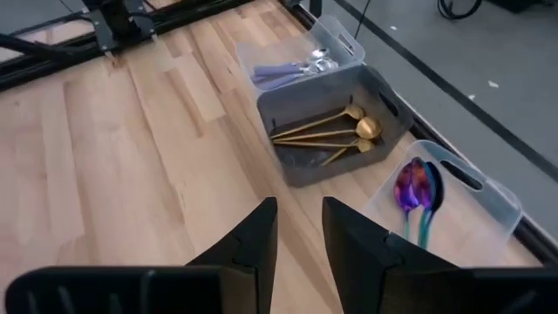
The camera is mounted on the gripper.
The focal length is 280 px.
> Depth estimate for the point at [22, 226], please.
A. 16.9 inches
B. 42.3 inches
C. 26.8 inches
A
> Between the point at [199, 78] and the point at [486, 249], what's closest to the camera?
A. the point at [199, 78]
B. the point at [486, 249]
B
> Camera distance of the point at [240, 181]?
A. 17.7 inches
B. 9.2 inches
A
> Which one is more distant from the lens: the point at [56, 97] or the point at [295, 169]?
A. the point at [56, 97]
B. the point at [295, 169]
A
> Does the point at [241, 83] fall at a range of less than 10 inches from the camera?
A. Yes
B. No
B
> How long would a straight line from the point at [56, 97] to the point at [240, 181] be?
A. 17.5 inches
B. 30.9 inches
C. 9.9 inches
A
